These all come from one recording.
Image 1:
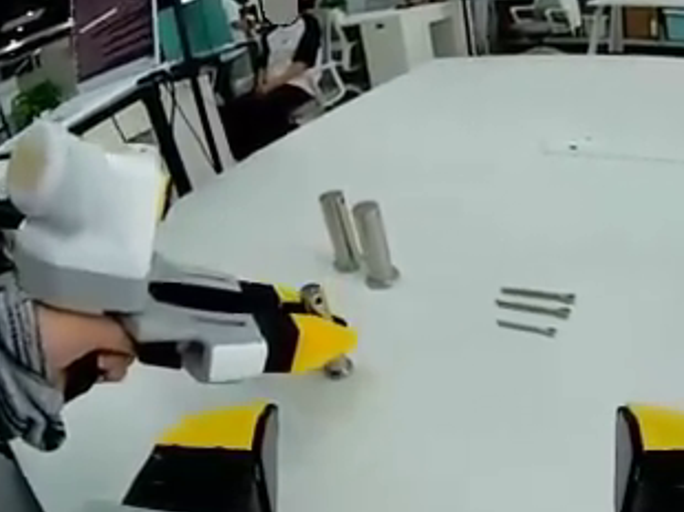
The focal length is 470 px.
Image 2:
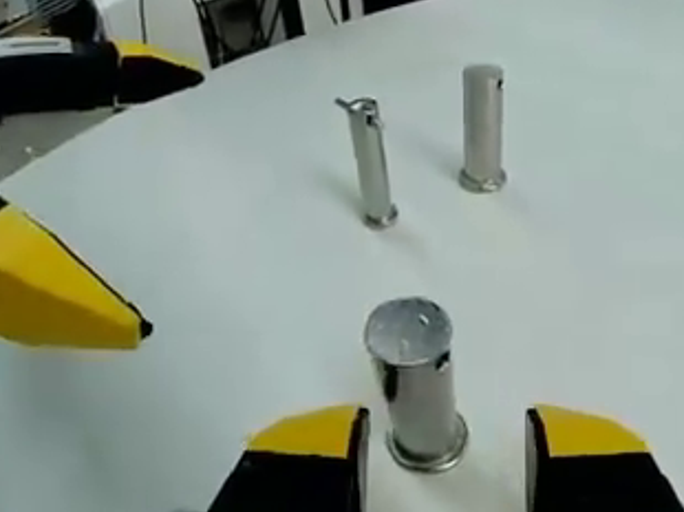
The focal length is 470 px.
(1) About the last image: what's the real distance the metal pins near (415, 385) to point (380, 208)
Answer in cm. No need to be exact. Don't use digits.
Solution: thirteen centimetres
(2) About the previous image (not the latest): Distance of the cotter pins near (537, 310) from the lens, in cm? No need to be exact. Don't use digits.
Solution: twenty-nine centimetres
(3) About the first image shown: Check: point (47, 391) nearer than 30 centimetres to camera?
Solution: yes
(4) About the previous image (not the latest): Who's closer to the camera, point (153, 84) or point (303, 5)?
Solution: point (153, 84)
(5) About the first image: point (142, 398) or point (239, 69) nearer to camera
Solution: point (142, 398)
